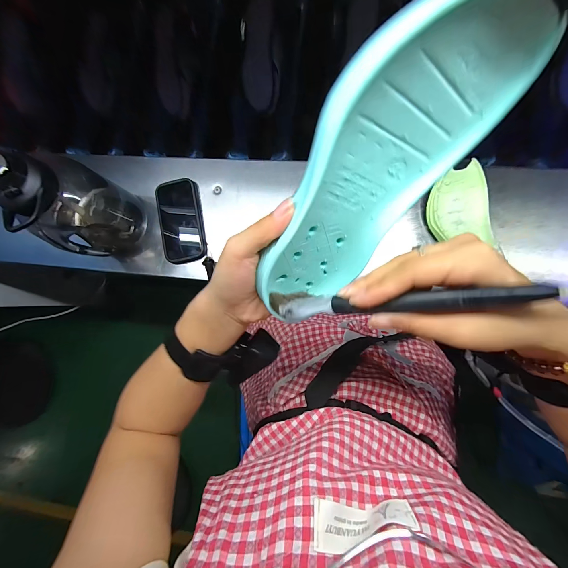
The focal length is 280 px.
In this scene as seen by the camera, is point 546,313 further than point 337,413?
No

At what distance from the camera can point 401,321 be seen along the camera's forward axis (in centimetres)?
17.9

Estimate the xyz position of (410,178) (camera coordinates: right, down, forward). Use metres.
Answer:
(0.085, -0.071, 0.184)

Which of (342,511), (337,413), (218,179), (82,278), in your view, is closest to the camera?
(342,511)

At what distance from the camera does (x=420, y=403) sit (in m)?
0.337

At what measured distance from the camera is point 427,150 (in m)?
0.176

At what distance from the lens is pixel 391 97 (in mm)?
150

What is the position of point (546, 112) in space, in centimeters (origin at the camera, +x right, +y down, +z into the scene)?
(49.9, -32.6, 52.4)

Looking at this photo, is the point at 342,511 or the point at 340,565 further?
the point at 342,511

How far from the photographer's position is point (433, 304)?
165 millimetres

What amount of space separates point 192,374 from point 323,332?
230 millimetres

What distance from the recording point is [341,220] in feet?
0.644

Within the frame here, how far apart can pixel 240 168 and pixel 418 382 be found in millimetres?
466

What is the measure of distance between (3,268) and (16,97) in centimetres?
53.3

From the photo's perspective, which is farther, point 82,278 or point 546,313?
point 82,278

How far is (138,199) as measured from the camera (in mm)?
526

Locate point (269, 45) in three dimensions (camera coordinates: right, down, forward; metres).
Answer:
(-0.028, -0.461, 0.531)

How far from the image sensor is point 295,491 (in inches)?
7.19

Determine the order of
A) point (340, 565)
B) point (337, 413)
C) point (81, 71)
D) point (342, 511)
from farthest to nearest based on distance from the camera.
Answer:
point (81, 71) > point (337, 413) > point (342, 511) > point (340, 565)

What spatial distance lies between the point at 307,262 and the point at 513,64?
158mm

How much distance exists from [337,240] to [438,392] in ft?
0.971

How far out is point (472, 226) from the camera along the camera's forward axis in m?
0.445

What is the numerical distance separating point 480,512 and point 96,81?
900mm
